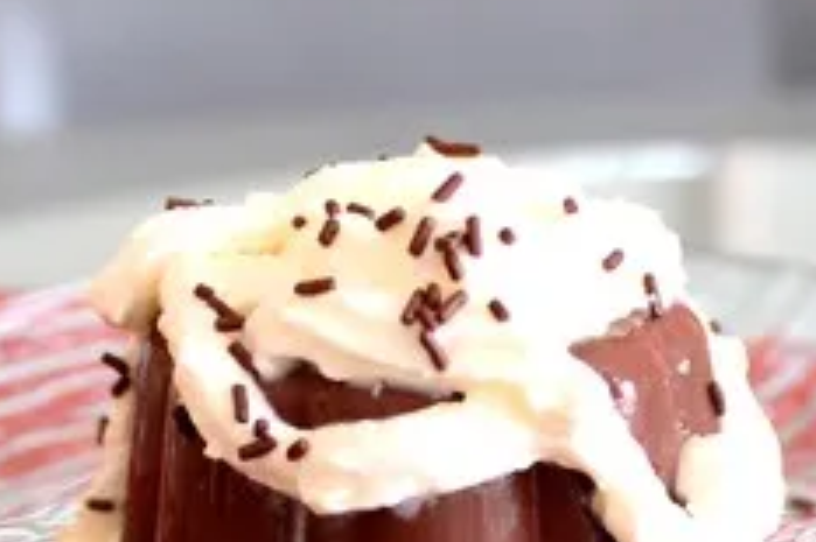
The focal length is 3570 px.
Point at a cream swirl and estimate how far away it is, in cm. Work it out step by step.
Position in the image: (478, 351)
Endpoints: (127, 246), (779, 463)
Size in pixels = √((779 − 127)² + (463 − 246)²) = 687 px
True size ≈ 7.1 cm
Distance = focal length × true size / size in pixels = 3570 × 7.1 / 687 = 36.9 cm
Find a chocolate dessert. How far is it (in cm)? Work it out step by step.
Position in the image: (422, 466)
Endpoints: (106, 445), (779, 494)
Size in pixels = √((779 − 106)² + (494 − 445)²) = 675 px
True size ≈ 7.0 cm
Distance = focal length × true size / size in pixels = 3570 × 7.0 / 675 = 37.0 cm
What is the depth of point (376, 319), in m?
0.360
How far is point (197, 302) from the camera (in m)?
0.373
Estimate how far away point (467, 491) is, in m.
0.364
